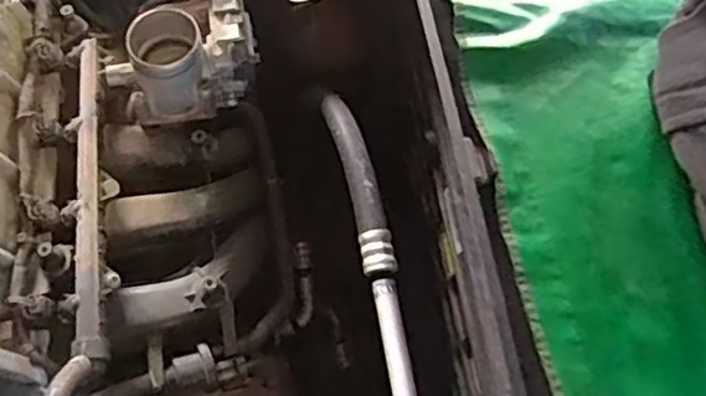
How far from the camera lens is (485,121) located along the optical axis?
0.605 metres

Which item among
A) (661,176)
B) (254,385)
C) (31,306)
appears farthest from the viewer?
(254,385)

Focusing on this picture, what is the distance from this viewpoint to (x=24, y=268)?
1.857ft

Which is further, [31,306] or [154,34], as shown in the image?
[154,34]

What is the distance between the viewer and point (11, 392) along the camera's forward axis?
50.6 cm

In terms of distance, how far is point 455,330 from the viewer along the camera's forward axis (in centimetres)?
73.0

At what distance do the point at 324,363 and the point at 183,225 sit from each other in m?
0.462

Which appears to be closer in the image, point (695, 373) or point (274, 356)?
point (695, 373)

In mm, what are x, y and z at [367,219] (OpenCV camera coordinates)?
(9, 17, 646)

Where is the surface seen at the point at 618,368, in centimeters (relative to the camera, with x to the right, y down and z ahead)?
(17.3, 11.2, 56.1)

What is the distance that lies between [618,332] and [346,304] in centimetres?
53.5

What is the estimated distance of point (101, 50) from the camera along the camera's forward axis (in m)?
0.663

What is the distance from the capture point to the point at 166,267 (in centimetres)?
65.6

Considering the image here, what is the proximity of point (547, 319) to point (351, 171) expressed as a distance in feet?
0.664

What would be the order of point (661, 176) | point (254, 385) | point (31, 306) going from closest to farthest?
point (31, 306)
point (661, 176)
point (254, 385)

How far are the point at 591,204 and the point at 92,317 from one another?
15.21 inches

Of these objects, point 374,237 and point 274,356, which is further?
point 274,356

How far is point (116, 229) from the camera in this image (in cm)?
61.6

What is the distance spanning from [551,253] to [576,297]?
0.033 metres

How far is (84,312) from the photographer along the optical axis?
0.547m

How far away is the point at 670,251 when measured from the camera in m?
0.601

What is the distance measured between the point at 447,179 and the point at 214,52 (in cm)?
24.9

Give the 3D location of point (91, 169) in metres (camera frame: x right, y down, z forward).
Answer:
(-0.223, -0.023, 0.600)
